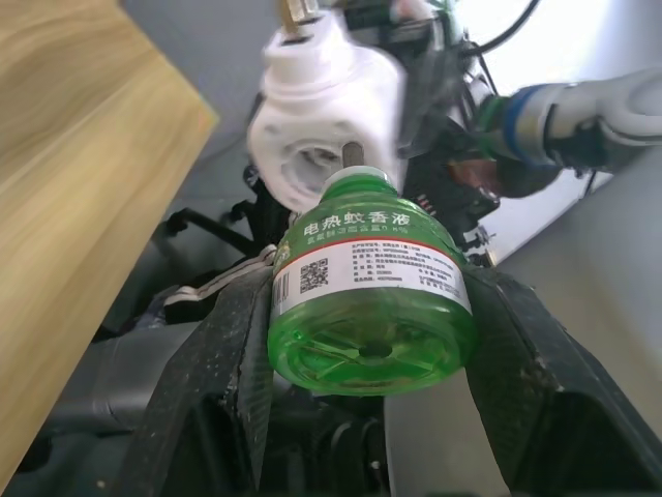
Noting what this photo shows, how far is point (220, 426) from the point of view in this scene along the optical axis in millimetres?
60

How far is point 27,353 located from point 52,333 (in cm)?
1.9

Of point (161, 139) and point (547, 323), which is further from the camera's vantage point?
point (161, 139)

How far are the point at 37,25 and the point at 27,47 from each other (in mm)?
36

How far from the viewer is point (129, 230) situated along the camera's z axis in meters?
0.35

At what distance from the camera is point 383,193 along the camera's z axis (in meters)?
0.09

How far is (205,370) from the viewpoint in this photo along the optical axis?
62 millimetres

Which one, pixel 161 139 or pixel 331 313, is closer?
pixel 331 313

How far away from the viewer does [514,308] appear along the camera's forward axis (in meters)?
0.07

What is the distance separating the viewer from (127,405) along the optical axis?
1.284 ft

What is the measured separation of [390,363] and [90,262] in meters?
0.29

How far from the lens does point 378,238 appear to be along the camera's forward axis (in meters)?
0.07

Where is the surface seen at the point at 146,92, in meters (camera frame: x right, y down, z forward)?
(-0.201, -0.171, 0.454)

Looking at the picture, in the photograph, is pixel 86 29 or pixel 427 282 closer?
pixel 427 282

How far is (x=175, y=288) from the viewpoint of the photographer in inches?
36.05

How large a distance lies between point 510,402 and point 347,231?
4.0cm

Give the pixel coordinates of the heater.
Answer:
[329, 129]

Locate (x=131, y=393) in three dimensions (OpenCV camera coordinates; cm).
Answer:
(-18.2, 13.8, 38.1)
